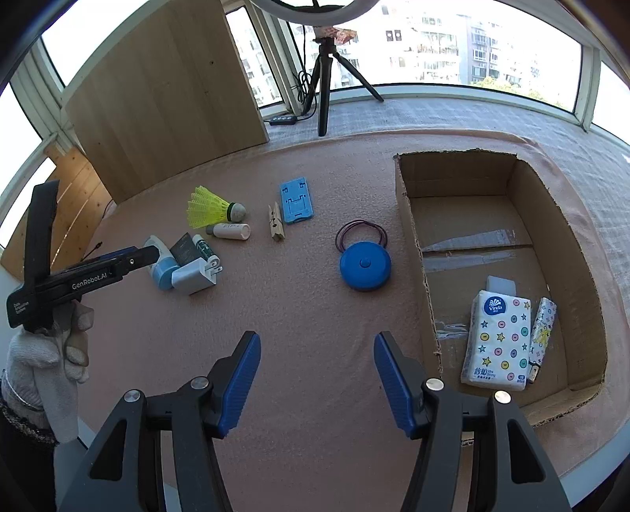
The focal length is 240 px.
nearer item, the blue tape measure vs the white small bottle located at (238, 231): The blue tape measure.
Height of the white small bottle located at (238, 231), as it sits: 1.9 cm.
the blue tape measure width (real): 4.6 cm.
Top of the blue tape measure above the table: 1.5 cm.
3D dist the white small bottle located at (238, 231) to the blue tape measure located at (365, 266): 16.3 cm.
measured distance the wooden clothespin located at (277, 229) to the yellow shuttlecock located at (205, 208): 11.3 cm.
